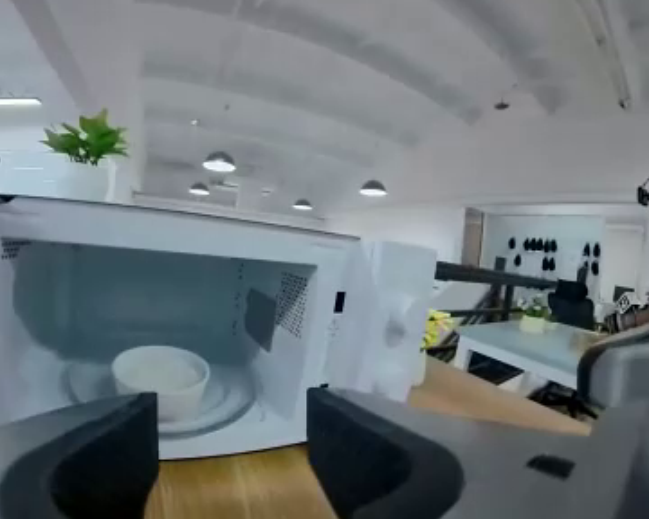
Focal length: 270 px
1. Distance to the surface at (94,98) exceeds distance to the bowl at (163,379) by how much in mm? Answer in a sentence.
Relative to the camera, the surface at (94,98) is deeper than the bowl at (163,379) by 1393 millimeters.
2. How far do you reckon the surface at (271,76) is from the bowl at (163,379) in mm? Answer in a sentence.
The actual distance between the surface at (271,76) and the bowl at (163,379) is close to 4503 millimeters.
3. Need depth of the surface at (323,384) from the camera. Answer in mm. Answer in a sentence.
In camera coordinates, the surface at (323,384) has a depth of 291 millimeters.
